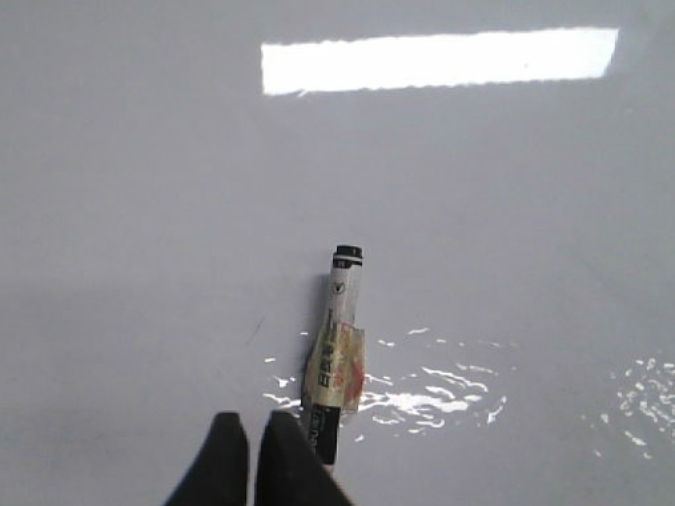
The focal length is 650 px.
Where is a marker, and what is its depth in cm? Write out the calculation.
Position in the image: (332, 382)
Edges: (313, 351), (361, 362)
Size in the image = √((361 - 313)² + (362 - 351)²) = 49 px
True size ≈ 2.6 cm
Depth = focal length × true size / size in the image = 650 × 2.6 / 49 = 34.5 cm
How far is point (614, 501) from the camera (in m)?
0.341
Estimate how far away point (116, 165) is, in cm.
35.2
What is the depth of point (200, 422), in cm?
33.7
